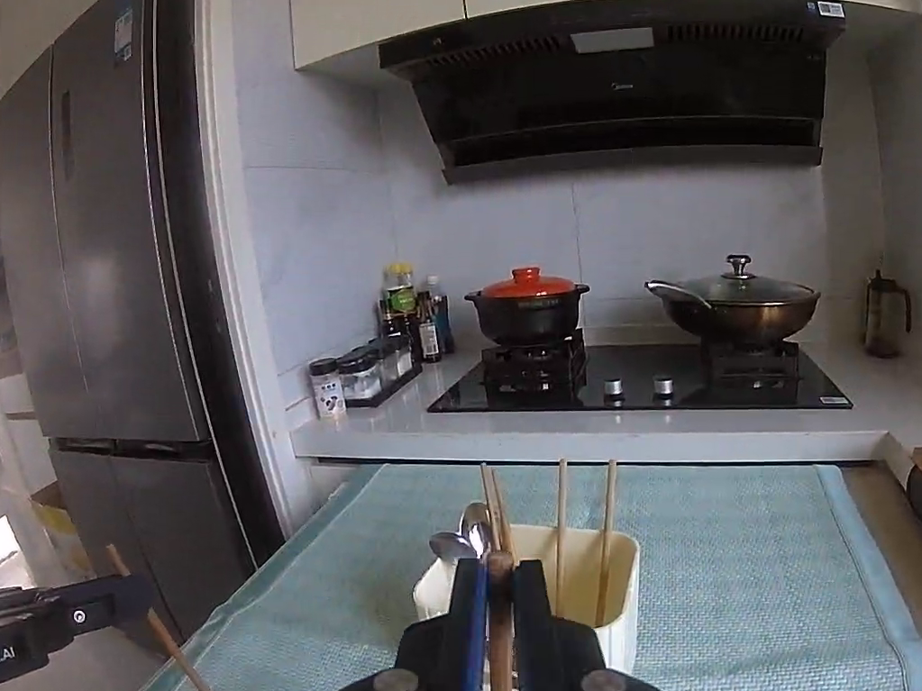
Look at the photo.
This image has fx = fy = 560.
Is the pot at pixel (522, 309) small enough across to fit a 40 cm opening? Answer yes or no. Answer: Yes
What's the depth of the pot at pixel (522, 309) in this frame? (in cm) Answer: 105 cm
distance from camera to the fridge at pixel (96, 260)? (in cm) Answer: 94 cm
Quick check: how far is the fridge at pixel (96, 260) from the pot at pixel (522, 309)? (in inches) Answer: 37 in
